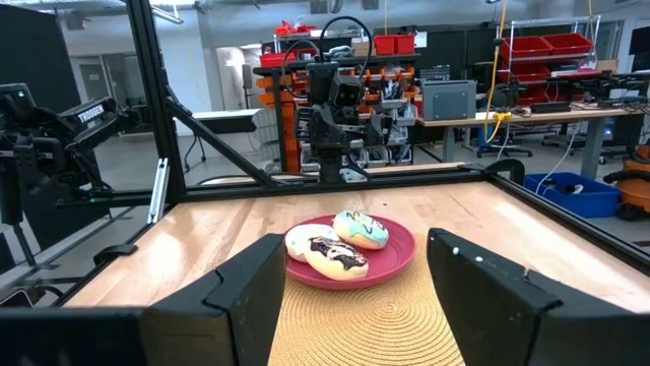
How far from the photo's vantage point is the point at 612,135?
313.5cm

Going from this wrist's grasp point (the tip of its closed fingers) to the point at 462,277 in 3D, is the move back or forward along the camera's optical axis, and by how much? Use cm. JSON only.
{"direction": "back", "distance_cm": 2.6}

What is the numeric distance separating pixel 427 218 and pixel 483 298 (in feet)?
1.710

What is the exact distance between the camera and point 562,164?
3053 millimetres

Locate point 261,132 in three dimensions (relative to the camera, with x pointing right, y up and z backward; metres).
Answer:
(-0.501, 0.395, -2.522)

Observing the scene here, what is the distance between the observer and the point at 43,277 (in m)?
2.225

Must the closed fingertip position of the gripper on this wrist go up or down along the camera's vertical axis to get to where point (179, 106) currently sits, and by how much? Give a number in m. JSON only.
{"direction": "up", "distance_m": 0.181}

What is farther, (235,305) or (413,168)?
(413,168)

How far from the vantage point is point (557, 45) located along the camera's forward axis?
11.061 ft

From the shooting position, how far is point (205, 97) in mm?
4623

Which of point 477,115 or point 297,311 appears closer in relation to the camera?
point 297,311

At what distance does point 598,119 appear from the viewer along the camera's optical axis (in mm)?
2383

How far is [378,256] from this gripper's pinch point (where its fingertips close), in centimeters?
35.5

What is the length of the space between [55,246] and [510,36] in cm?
472.5

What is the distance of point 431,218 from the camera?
575 millimetres

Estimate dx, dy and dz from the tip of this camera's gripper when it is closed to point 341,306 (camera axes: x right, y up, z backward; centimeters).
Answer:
(0.6, -11.7, -25.6)

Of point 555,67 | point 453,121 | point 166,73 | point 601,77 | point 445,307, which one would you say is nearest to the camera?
point 445,307

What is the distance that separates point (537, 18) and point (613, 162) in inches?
80.18

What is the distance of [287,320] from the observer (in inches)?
13.76

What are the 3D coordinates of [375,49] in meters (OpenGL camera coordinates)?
(0.291, 0.813, -1.979)

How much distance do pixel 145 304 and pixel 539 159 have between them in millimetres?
3715

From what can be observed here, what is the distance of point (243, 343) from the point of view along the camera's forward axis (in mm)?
65

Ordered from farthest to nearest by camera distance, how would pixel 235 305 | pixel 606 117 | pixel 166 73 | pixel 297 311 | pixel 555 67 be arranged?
1. pixel 555 67
2. pixel 606 117
3. pixel 166 73
4. pixel 297 311
5. pixel 235 305

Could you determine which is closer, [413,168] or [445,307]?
[445,307]

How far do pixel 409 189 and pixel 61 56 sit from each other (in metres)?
3.499

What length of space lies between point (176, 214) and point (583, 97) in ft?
11.531

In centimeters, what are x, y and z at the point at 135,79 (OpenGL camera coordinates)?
(-266.2, 145.2, -454.6)
